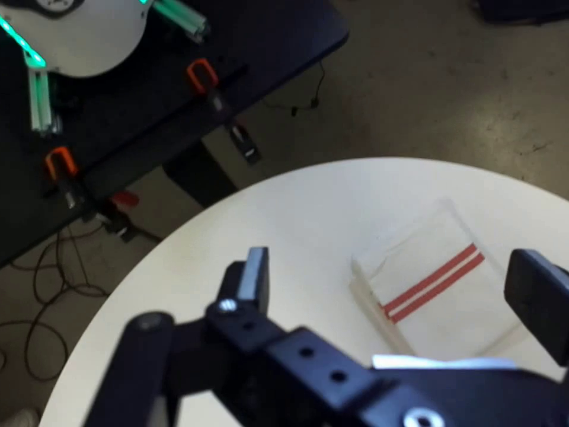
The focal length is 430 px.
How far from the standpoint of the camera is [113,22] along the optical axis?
0.524 meters

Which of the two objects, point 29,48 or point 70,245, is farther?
point 70,245

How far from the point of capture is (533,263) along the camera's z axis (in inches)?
5.62

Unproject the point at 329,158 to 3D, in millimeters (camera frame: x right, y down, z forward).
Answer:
(157, -192, 1497)

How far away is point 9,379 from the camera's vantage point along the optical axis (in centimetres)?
145.9

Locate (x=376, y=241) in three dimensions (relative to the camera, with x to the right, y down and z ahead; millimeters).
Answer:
(123, 38, 576)

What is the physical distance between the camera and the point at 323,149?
1.507 meters

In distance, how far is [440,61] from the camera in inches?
60.08

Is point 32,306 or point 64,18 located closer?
point 64,18

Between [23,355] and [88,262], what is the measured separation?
35.9cm

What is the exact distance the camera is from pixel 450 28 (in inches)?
61.12

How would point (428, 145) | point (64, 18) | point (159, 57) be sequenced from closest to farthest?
1. point (64, 18)
2. point (159, 57)
3. point (428, 145)

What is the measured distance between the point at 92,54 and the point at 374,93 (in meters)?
1.153

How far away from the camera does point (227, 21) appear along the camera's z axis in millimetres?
594

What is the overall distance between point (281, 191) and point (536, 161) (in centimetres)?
113.0

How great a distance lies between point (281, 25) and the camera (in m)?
0.581

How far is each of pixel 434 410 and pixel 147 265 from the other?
597 millimetres

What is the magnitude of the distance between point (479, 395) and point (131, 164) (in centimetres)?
54.0

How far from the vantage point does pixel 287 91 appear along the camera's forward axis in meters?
1.581

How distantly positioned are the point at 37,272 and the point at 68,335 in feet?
0.833

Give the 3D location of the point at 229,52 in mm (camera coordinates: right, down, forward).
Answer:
(-73, -213, 580)

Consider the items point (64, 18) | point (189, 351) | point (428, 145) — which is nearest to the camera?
point (189, 351)
